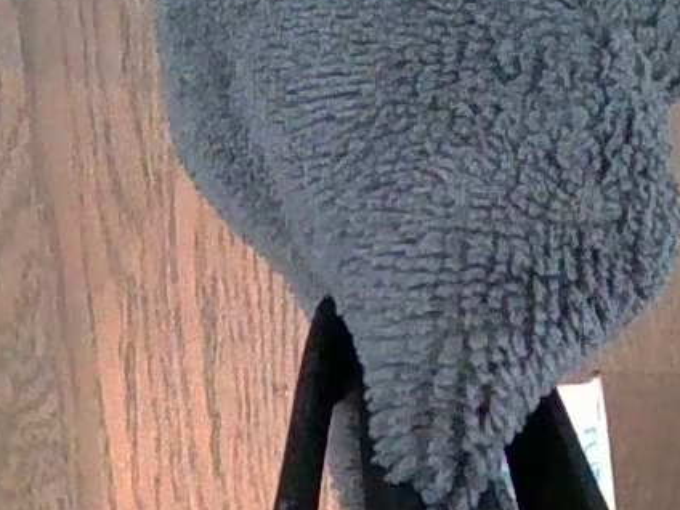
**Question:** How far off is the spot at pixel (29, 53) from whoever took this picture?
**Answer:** About 44.6 cm from the camera.

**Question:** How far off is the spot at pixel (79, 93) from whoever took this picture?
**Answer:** About 45.1 cm from the camera.

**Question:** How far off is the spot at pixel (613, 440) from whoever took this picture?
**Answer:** About 50.4 cm from the camera.

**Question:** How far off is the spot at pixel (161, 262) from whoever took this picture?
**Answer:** About 47.3 cm from the camera.

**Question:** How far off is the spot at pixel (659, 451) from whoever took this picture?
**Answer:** About 50.4 cm from the camera.

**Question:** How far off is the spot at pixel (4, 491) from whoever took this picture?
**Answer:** About 50.6 cm from the camera.

